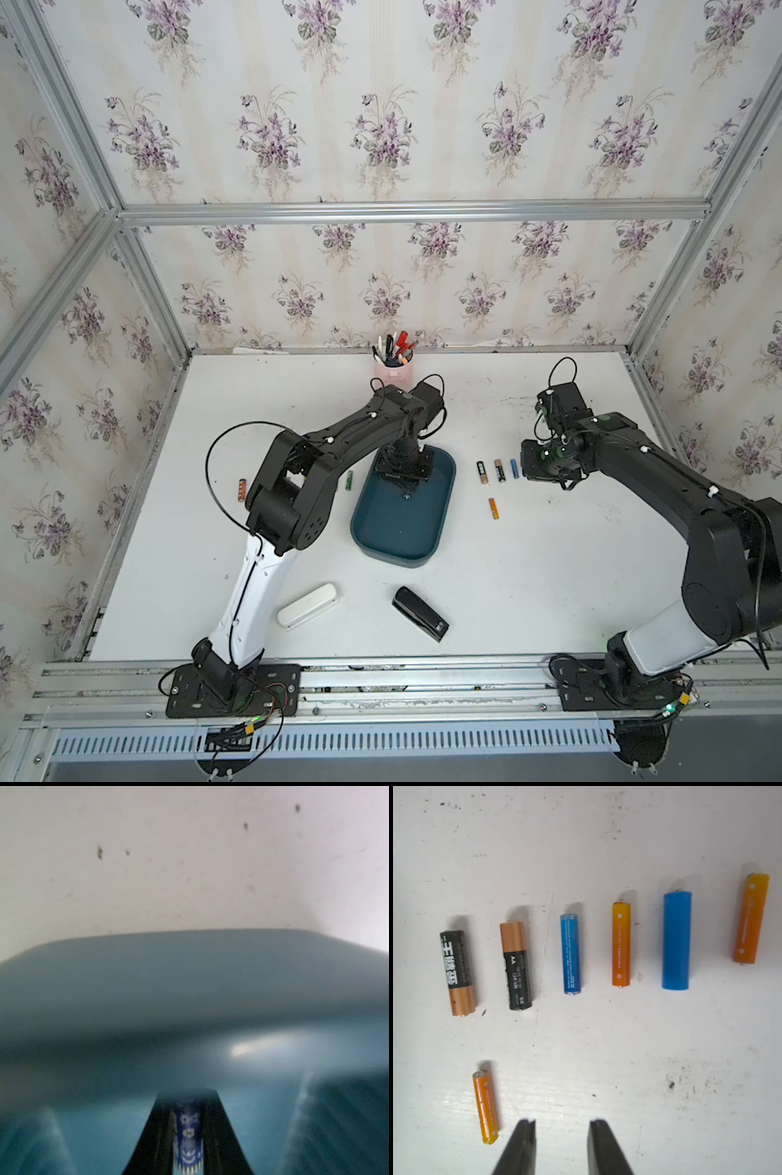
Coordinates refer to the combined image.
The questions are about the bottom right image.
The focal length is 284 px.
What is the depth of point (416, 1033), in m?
0.191
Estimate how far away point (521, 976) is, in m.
0.165
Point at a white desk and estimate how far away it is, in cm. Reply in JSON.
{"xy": [718, 1117], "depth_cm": 17.0}
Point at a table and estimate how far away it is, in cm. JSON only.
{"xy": [762, 1073], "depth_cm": 16.3}
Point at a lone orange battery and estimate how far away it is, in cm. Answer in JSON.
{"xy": [485, 1107], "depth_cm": 18.3}
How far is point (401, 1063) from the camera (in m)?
0.196
